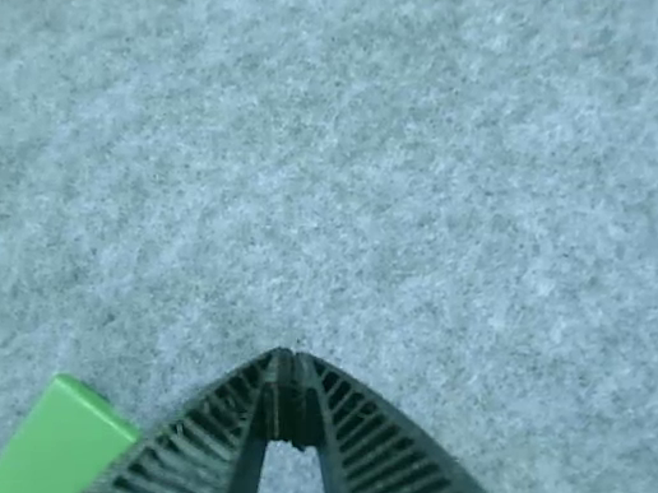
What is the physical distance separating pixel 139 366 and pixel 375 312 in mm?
67

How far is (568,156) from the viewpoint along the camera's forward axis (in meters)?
0.152

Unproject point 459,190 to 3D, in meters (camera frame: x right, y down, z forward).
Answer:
(0.035, -0.015, 0.155)

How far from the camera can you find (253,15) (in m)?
0.182

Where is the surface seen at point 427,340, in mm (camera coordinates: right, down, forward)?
(25, 24, 145)

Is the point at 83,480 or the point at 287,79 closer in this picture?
the point at 83,480

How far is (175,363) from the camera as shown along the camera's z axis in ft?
0.511

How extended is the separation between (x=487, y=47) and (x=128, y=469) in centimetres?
14.0

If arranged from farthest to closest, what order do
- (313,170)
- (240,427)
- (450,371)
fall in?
1. (313,170)
2. (450,371)
3. (240,427)

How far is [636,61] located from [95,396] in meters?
0.170

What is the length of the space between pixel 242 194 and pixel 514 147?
0.250 ft

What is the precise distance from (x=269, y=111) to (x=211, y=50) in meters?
0.031

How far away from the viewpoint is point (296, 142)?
0.550 feet

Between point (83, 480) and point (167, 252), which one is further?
point (167, 252)

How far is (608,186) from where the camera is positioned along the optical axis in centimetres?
14.7

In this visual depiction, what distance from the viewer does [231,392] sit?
112mm

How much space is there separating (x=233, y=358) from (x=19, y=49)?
13.5 centimetres

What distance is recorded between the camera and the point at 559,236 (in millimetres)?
147

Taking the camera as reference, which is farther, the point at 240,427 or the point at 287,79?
the point at 287,79

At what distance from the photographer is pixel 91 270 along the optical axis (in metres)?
0.169

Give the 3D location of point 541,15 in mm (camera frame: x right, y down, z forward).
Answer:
(59, -65, 163)

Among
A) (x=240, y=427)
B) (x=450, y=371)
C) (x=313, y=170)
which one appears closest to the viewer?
(x=240, y=427)

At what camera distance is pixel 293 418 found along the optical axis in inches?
4.59
